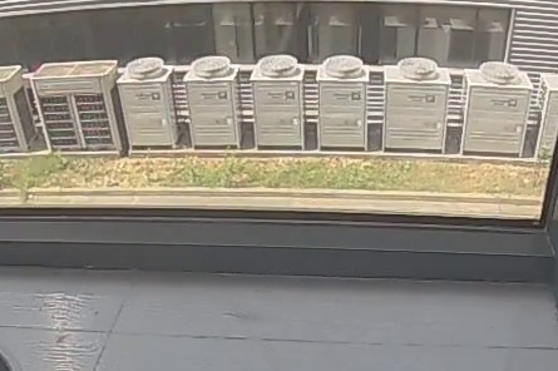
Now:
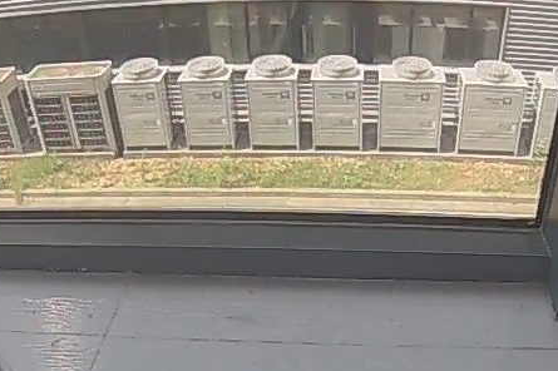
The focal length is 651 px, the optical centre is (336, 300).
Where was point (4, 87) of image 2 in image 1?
[10, 85]
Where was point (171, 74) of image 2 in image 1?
[176, 74]
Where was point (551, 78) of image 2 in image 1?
[556, 80]
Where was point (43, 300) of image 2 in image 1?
[48, 297]
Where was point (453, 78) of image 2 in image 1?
[458, 79]
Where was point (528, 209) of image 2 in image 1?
[532, 211]
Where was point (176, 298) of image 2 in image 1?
[180, 297]
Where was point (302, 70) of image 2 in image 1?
[308, 71]
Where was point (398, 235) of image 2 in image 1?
[402, 234]
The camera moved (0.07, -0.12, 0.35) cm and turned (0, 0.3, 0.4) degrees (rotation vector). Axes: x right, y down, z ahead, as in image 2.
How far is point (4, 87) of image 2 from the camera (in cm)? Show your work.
Same point in image 1: (10, 85)
Lens distortion: too large to triangulate
Estimated depth ≈ 90.1 cm
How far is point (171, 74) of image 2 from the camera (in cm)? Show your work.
Same point in image 1: (176, 74)
Lens distortion: too large to triangulate
Estimated depth ≈ 88.5 cm
